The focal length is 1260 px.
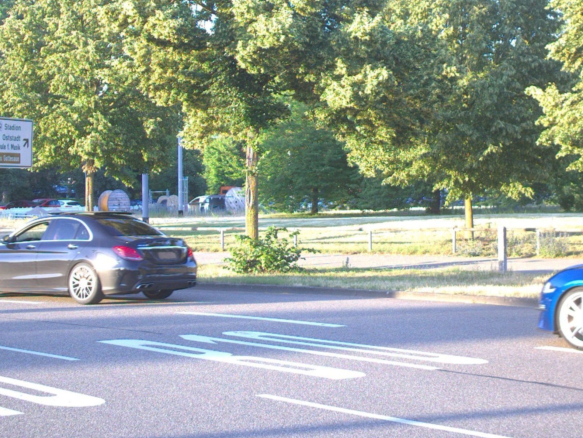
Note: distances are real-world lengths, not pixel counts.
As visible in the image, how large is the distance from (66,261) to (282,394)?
10608 mm

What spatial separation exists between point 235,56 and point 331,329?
11.6 meters

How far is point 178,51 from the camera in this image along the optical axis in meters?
26.2

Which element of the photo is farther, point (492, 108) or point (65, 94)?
point (65, 94)

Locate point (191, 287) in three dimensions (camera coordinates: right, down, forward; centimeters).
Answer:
(-151, 102, 1911)

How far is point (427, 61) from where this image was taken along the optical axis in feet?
83.8

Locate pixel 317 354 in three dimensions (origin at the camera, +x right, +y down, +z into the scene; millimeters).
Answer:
(266, 1367, 12846)

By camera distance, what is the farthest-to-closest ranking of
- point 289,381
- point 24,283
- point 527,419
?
point 24,283 > point 289,381 > point 527,419

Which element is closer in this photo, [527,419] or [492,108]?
[527,419]

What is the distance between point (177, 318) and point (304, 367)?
4938 millimetres

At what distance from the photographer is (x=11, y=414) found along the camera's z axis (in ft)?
29.7

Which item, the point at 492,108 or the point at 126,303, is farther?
the point at 492,108

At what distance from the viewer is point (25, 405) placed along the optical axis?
9430 millimetres

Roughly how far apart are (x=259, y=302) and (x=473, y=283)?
4.45m

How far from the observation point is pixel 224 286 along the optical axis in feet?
76.4

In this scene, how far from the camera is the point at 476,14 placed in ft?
101

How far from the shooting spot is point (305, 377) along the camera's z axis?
11.0 meters

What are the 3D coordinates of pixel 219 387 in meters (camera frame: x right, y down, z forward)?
(-0.59, 1.38, 10.38)

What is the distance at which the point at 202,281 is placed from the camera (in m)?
19.2

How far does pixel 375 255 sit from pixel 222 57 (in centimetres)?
705

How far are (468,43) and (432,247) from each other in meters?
5.09

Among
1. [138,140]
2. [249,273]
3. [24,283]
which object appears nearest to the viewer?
[24,283]

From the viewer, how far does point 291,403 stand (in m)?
9.57
